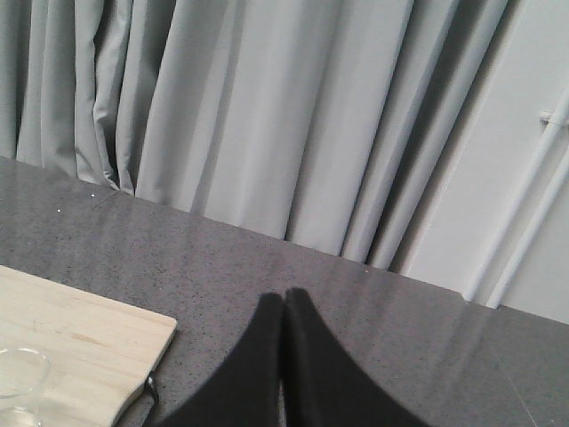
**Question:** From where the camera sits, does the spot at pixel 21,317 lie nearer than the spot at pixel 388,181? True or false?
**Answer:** True.

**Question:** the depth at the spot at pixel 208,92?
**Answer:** 772 mm.

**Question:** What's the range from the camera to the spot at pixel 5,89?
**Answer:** 773 mm.

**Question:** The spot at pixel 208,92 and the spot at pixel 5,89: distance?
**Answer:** 356 mm.

